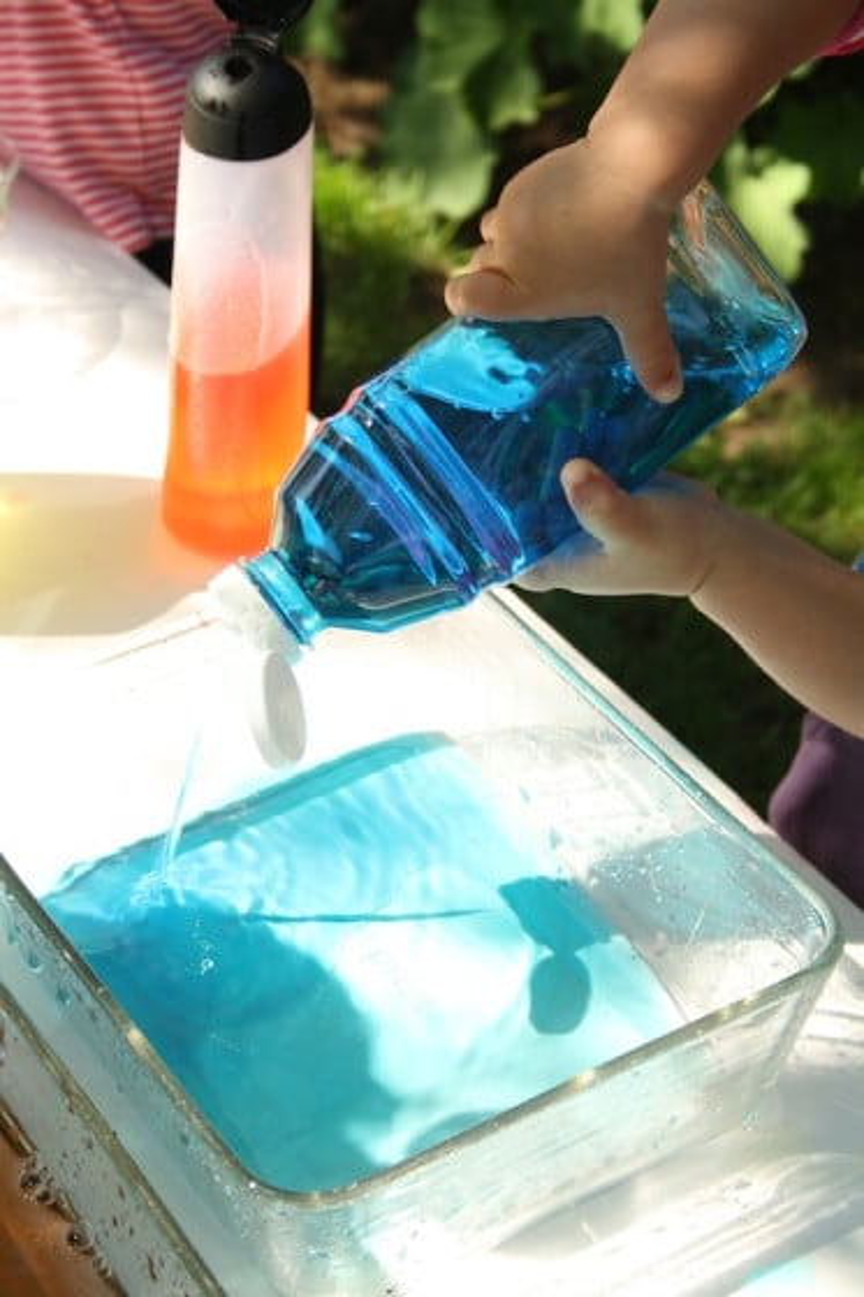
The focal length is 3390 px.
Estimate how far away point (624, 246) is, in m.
1.092
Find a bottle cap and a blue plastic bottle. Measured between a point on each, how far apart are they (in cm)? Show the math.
Bottle cap: pixel (276, 709), depth: about 111.5 cm
Blue plastic bottle: pixel (503, 443), depth: about 112.7 cm
Offset in the image plane: about 11.6 cm
Depth offset = 112.7 - 111.5 = 1.2 cm
Total distance = sqrt(offset in the image plane^2 + depth offset^2) = sqrt(11.6^2 + 1.2^2) = 11.7 cm
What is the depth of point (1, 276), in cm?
147.5
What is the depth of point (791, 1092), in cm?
115.1
